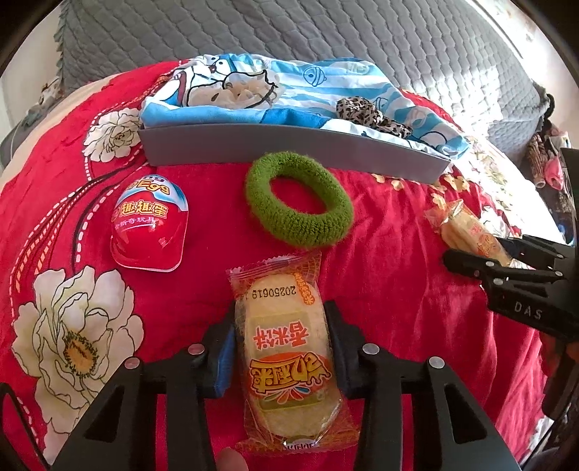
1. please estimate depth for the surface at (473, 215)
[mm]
153
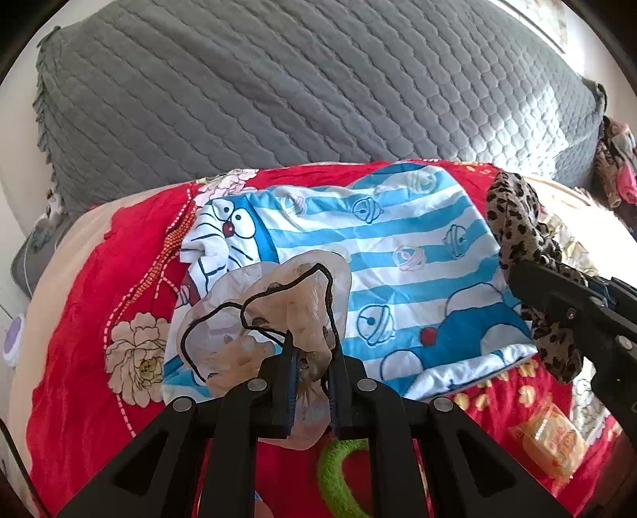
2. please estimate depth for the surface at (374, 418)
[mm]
64
